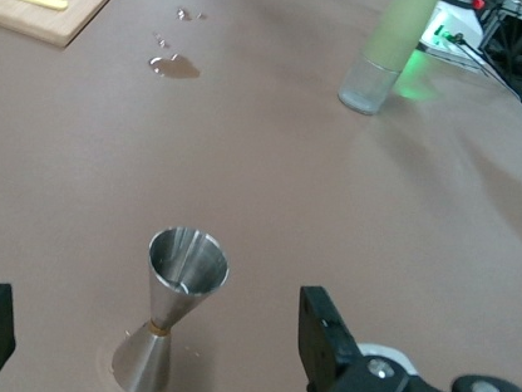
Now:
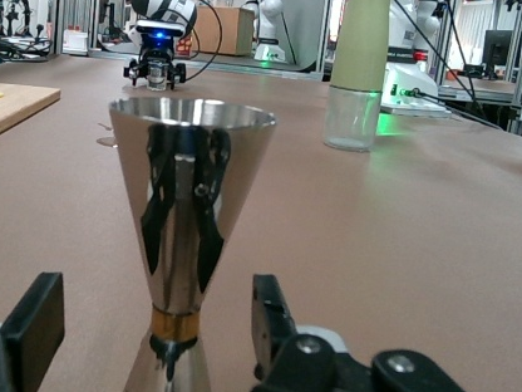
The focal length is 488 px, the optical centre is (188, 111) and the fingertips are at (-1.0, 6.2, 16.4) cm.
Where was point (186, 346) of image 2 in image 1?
[163, 335]
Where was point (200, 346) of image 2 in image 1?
[170, 336]
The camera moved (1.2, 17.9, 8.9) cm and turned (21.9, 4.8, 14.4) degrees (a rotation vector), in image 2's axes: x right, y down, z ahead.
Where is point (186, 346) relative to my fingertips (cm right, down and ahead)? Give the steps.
In image 1: (163, 335)
Lens distortion: small
Without the rotation = (163, 335) rotated by (-21.9, -4.8, -14.4) degrees = (211, 630)
Disparity in y = 630 − 346 = 284 px
Pixels from centre = 630 − 111 = 519 px
Depth = (focal length × move down − pixels from centre × move ahead) ÷ disparity = (488 × 17.9 − 519 × 8.9) ÷ 284 = (8735.2 − 4619.1) ÷ 284 = 4116.1 ÷ 284 = 14.5 cm
Right of the camera = (x − centre x) × depth ÷ focal length = (186 − 188) × 14.5 ÷ 488 = -0.1 cm
Down from the camera = (y − centre y) × depth ÷ focal length = (346 − 111) × 14.5 ÷ 488 = 7.0 cm
Offset = (right, down, depth) − fingertips = (-0.1, 7.0, 14.5) − (-1.0, 6.2, 16.4) = (0.9, 0.8, -1.9) cm
Between the fingers? yes
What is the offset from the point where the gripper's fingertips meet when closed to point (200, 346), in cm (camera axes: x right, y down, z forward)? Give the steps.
In image 1: (170, 336)
Lens distortion: small
Without the rotation = (170, 336) rotated by (-21.9, -4.8, -14.4) degrees = (220, 629)
Disparity in y = 629 − 346 = 283 px
Pixels from centre = 629 − 111 = 518 px
Depth = (focal length × move down − pixels from centre × move ahead) ÷ disparity = (488 × 17.9 − 518 × 8.9) ÷ 283 = (8735.2 − 4610.2) ÷ 283 = 4125 ÷ 283 = 14.6 cm
Right of the camera = (x − centre x) × depth ÷ focal length = (200 − 188) × 14.6 ÷ 488 = 0.4 cm
Down from the camera = (y − centre y) × depth ÷ focal length = (346 − 111) × 14.6 ÷ 488 = 7.0 cm
Offset = (right, down, depth) − fingertips = (0.4, 7.0, 14.6) − (-1.0, 6.2, 16.4) = (1.4, 0.8, -1.8) cm
Between the fingers? yes
